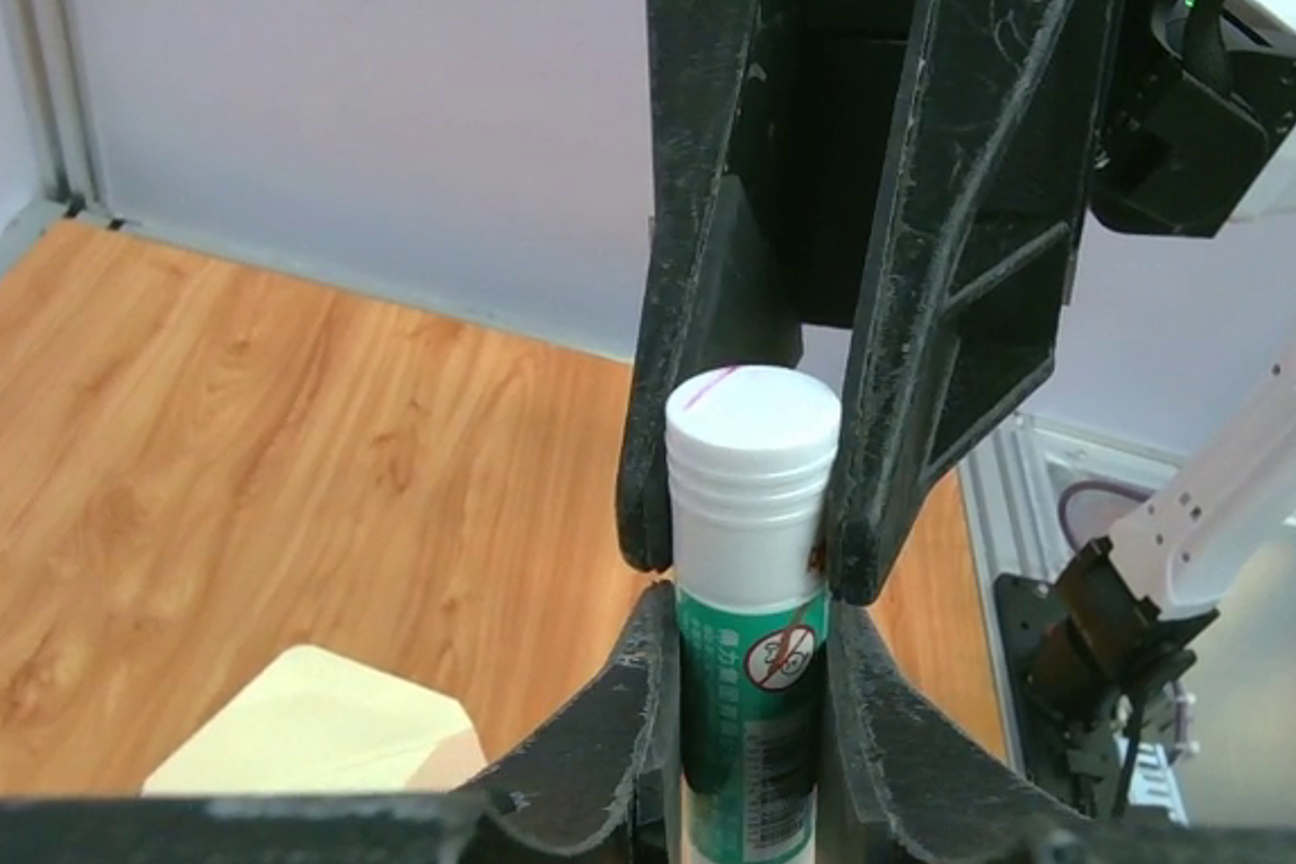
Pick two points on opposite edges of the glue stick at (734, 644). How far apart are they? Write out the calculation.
True size ≈ 1.7 cm
Endpoints: (682, 644), (822, 644)
Apparent size = 822 - 682 = 140 px
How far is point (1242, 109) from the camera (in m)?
0.25
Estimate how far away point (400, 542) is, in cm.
60.7
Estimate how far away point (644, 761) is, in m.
0.08
